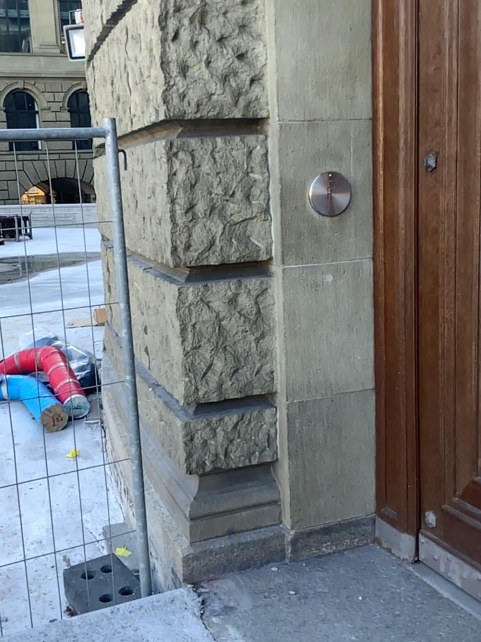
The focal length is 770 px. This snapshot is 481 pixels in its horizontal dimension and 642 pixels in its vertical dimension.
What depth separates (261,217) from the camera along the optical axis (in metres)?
2.78

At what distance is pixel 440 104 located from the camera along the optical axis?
2510 mm

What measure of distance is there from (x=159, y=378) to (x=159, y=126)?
3.01ft

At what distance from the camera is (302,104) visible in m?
2.69

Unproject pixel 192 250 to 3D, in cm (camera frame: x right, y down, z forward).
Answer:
(-17, -25, 272)

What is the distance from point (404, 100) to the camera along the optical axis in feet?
8.69

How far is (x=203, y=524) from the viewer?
298cm

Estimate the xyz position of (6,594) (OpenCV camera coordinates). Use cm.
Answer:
(-102, 119, 338)

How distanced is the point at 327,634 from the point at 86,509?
6.89ft

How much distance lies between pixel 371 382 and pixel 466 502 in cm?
57

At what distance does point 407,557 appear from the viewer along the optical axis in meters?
2.93

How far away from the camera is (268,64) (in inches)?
105

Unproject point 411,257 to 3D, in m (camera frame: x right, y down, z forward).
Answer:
(0.60, -0.22, 2.73)

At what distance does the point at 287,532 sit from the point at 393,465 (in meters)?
0.48

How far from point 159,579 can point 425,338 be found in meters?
1.39

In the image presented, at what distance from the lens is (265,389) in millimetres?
2884

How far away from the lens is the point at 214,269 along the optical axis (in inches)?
109

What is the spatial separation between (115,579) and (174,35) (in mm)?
2295
